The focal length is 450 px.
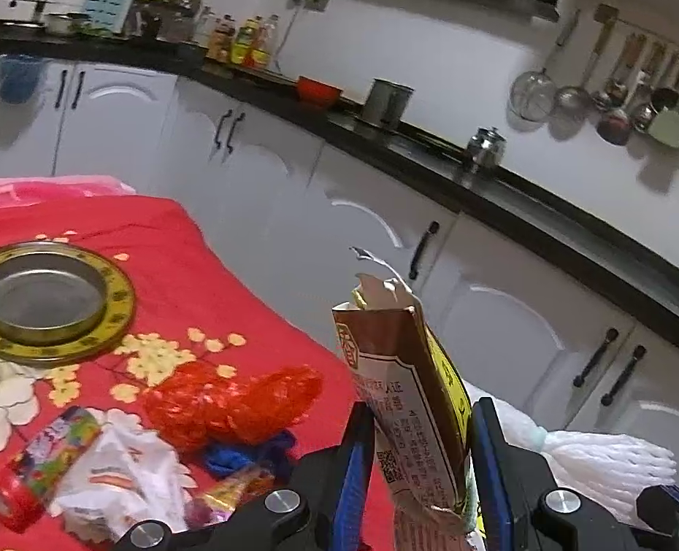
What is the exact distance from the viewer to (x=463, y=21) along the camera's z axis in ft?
4.457

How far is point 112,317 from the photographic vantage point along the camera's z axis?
0.386m

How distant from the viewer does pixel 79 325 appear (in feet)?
1.128

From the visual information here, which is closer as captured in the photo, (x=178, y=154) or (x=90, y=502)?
(x=90, y=502)

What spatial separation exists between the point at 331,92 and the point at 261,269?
0.534m

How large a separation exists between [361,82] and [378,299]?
171.7 cm

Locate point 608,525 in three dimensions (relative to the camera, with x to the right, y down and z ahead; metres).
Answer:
(0.046, 0.045, 0.060)

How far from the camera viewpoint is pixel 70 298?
1.279ft

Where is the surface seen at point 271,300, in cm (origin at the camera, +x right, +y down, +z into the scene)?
(-18.6, 6.5, 122.2)

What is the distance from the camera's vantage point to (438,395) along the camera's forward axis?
9.9cm

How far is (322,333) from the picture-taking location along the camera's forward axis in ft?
3.631

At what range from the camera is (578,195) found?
1.179 meters

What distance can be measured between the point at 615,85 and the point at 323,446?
1269 mm

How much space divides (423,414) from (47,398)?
1.002 feet

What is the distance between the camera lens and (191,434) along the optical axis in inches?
11.07

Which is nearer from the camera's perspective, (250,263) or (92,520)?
(92,520)

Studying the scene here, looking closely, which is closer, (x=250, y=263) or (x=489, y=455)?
(x=489, y=455)

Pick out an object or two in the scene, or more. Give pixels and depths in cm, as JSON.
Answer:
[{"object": "torn packet", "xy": [418, 431], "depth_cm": 10.3}, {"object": "round tin lid", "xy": [44, 303], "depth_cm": 36.7}]
